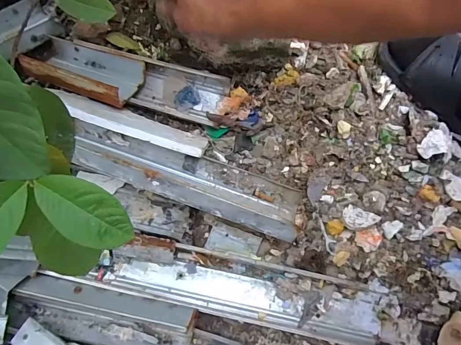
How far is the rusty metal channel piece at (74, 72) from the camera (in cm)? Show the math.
Edge pixels: (19, 55), (138, 88)
Physical size ≈ 19.5 cm
Size in the image = √((138 - 19)² + (88 - 55)²) = 123 px
Focal length ≈ 350 px
Depth = focal length × physical size / size in the image = 350 × 19.5 / 123 = 55.5 cm
